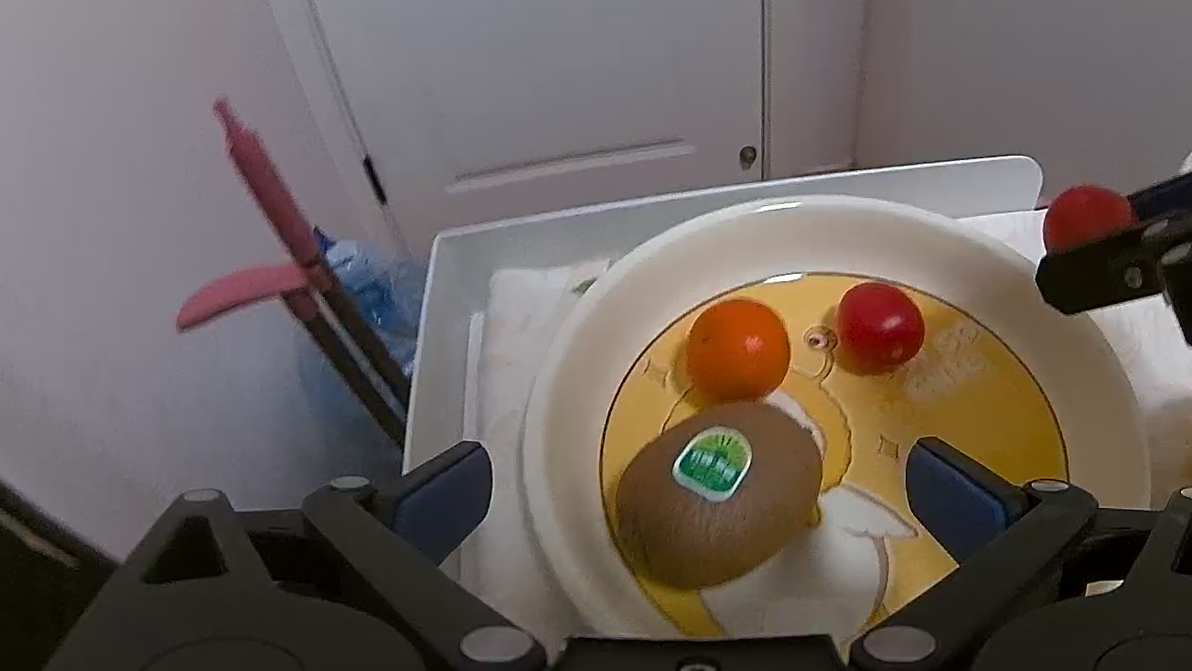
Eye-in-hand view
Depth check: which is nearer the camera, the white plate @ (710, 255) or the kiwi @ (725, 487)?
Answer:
the kiwi
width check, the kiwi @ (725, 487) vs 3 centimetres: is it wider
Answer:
yep
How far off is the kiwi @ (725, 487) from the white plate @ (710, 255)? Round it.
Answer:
0.11 metres
